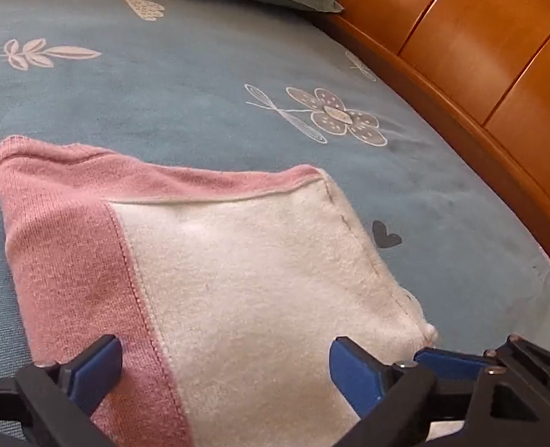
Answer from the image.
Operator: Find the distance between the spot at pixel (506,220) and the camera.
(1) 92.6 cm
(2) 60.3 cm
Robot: (2) 60.3 cm
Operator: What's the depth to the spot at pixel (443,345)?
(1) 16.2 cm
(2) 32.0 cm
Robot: (2) 32.0 cm
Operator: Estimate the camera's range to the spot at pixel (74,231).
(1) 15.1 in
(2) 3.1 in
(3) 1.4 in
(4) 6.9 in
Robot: (4) 6.9 in
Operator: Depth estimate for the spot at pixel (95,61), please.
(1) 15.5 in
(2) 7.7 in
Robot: (1) 15.5 in
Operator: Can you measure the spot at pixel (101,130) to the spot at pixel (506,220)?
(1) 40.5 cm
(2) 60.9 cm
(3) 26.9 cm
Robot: (2) 60.9 cm
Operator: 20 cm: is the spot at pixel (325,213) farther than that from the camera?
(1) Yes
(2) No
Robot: (1) Yes
